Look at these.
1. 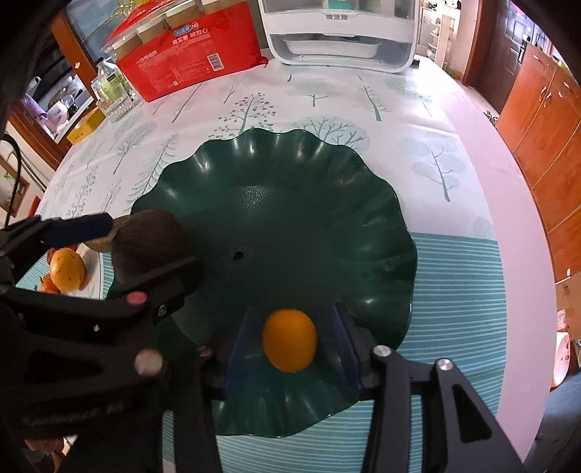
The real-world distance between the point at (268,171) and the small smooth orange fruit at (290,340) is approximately 137mm.
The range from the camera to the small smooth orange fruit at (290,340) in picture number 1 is 112mm.
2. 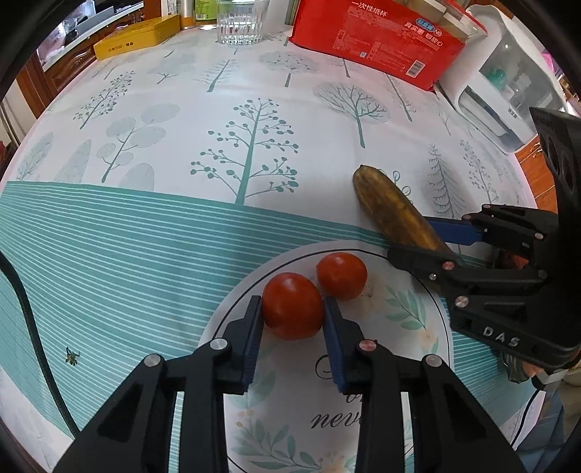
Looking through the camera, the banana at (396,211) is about 135mm away.
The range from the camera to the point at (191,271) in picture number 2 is 129mm.
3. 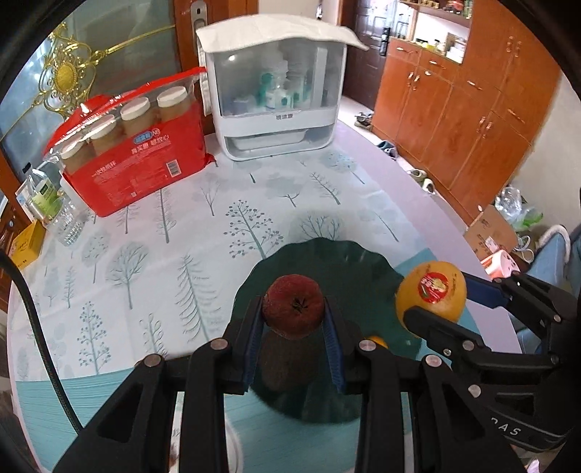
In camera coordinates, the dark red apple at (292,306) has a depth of 104mm.
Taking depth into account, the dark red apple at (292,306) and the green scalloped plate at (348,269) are 214mm apart.
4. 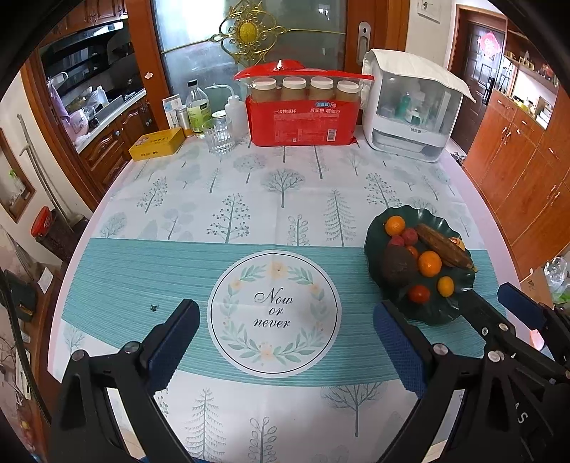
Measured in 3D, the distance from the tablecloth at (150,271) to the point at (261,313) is 229mm.
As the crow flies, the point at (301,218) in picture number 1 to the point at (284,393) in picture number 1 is 120mm.
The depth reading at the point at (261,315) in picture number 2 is 110mm.
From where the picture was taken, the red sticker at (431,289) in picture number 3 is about 113mm away.
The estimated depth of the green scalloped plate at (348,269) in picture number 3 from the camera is 301mm.
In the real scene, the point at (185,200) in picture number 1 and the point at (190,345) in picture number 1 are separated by 125mm, point to point.
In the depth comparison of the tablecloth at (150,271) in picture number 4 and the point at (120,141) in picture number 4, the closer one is the tablecloth at (150,271) in picture number 4.
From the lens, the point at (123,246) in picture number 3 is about 324mm away.
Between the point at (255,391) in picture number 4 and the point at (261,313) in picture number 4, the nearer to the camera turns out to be the point at (255,391) in picture number 4.
